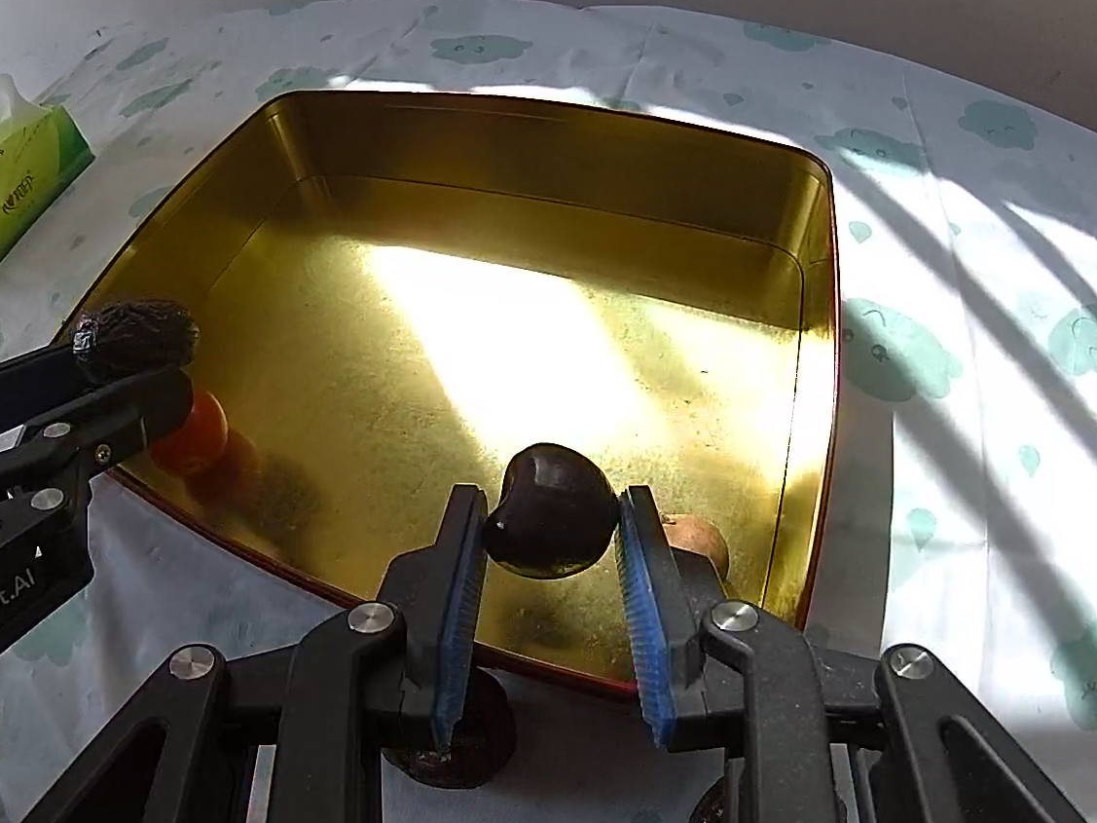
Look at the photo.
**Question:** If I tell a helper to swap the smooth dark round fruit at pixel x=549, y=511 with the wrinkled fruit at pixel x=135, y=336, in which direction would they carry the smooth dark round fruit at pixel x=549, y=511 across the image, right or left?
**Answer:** Left.

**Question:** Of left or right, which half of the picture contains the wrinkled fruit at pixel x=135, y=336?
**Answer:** Left.

